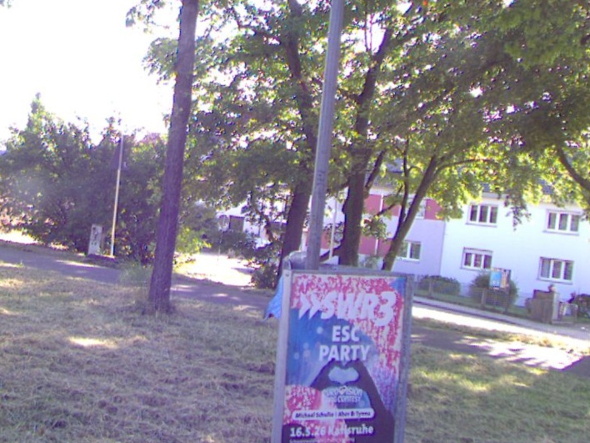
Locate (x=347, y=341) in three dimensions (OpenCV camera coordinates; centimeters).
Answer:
(22, 51, 380)

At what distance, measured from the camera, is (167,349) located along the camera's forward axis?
7.91 m

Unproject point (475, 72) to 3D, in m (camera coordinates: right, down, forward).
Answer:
(3.89, -3.21, 19.57)

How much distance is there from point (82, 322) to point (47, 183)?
13196 millimetres

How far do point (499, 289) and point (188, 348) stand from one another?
115 feet

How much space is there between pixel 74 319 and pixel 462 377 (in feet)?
13.8

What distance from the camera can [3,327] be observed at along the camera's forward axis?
772cm

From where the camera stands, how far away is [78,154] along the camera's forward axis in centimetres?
2338

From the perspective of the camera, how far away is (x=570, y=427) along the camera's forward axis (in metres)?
7.14

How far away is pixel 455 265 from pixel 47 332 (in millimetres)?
47565

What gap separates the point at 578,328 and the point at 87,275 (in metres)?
29.4

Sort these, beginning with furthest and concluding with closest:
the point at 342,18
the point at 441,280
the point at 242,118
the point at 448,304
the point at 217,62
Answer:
the point at 441,280 > the point at 448,304 > the point at 242,118 > the point at 217,62 > the point at 342,18

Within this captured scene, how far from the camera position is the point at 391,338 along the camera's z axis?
392cm

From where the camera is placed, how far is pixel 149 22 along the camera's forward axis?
12.0 metres

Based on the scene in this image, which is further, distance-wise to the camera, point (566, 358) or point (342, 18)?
point (566, 358)

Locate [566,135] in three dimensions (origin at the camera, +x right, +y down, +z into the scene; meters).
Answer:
(5.37, -1.71, 18.31)

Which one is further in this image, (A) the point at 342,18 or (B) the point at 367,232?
(B) the point at 367,232

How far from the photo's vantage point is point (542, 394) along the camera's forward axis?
9.32m

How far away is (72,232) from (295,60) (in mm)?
8005

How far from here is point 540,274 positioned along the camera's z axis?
5099 cm

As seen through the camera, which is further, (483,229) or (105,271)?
(483,229)

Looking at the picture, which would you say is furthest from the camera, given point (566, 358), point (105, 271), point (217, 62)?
point (217, 62)

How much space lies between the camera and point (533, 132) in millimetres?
17812
